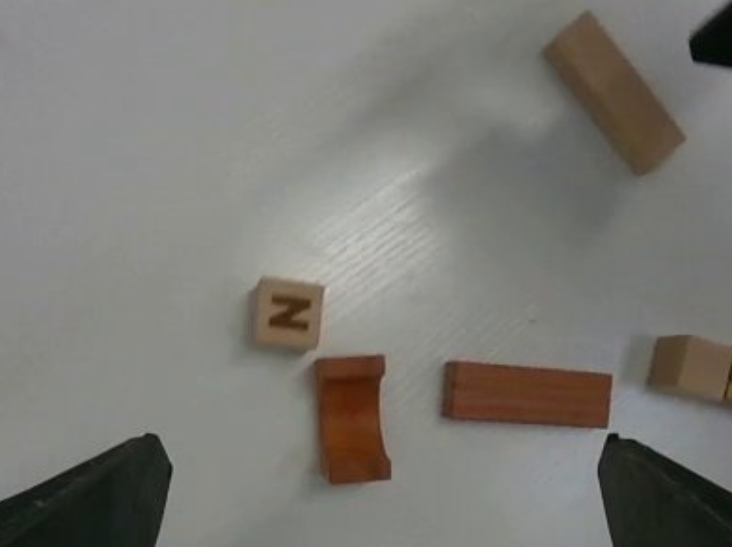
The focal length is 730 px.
Input: For alignment with the tan block at pixel (690,365), what lateral step should the arm take?
Output: Looks like 0.155 metres to the right.
Input: In this picture, the small cube at pixel (287,322) is left of the gripper or right?
Output: From what I can see, left.
Input: How far must the jaws travel forward to reach the level of the tan block at pixel (690,365)?
Output: It's 0.166 metres.
Input: What distance along the pointing axis separates the jaws from the small cube at pixel (287,322)?
Output: Roughly 0.149 metres ahead of the tips.
